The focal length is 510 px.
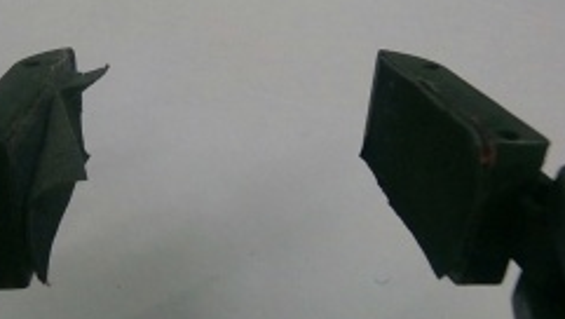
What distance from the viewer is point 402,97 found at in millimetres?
100

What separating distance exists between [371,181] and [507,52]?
11.0cm

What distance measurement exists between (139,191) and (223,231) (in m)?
0.028

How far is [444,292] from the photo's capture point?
0.158 m

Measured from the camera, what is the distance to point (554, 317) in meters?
0.076

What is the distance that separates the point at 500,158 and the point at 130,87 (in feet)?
0.421

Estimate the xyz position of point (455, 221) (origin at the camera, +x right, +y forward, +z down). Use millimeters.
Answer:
(27, 88, 10)

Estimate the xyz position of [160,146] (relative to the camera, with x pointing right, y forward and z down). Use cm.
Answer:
(-4.0, 16.2, -0.4)

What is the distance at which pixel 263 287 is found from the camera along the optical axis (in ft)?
0.470

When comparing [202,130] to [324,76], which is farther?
[324,76]

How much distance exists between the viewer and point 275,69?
0.197 m

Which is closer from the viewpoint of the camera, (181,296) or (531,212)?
(531,212)

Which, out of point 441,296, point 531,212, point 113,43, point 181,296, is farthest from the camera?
point 113,43

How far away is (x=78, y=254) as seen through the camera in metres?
0.134

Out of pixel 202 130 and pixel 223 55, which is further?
pixel 223 55

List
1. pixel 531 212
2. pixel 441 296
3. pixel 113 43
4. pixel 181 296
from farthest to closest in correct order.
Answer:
pixel 113 43 → pixel 441 296 → pixel 181 296 → pixel 531 212

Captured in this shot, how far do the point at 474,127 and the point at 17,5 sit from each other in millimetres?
176

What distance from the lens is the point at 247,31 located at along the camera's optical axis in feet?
0.678

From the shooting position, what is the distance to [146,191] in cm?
15.1

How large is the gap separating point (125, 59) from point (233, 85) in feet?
0.135

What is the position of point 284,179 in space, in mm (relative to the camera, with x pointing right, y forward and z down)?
(0, 167, 6)

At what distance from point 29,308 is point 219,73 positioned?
104 mm

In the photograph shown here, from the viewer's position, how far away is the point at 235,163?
0.166 metres
